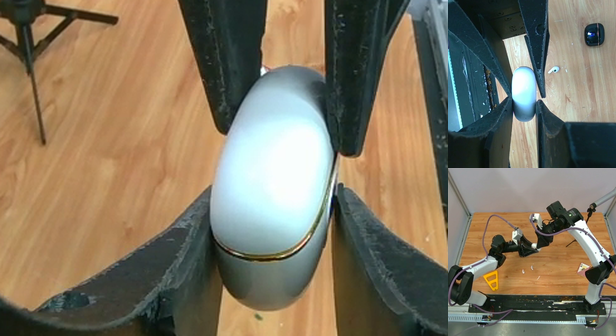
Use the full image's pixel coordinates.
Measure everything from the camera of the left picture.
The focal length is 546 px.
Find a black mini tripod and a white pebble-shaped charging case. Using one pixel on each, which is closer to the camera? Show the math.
Black mini tripod: at (17, 14), depth: about 46.6 cm
White pebble-shaped charging case: at (273, 184), depth: about 10.6 cm
Comparison: 10.6 < 46.6
Closer: white pebble-shaped charging case
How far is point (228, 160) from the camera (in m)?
0.112
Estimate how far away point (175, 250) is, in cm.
9.8
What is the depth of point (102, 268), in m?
0.388
